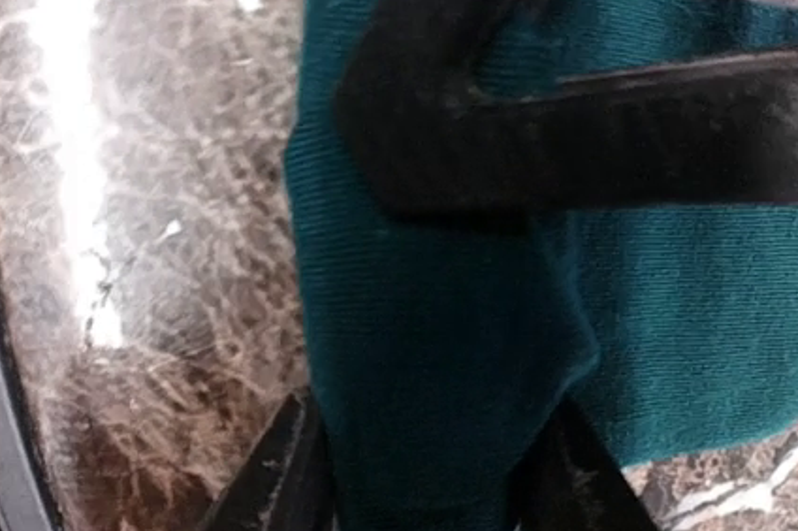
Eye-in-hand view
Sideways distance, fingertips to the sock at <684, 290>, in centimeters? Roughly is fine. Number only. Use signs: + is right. 4
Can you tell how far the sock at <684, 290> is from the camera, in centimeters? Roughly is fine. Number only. 10
